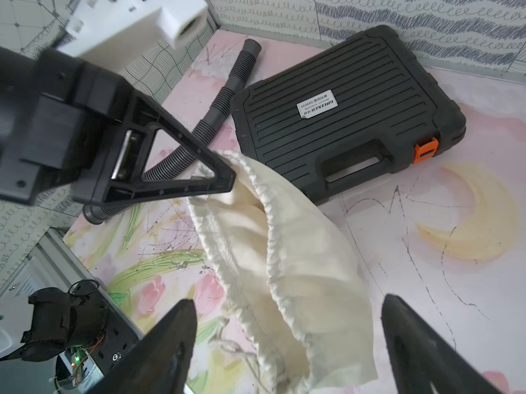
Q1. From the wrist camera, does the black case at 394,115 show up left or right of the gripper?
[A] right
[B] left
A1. [A]

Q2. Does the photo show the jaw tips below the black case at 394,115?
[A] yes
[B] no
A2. [A]

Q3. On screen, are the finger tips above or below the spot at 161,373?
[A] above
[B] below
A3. [A]

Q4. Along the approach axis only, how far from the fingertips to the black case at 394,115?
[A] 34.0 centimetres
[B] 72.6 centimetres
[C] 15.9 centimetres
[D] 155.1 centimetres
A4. [A]

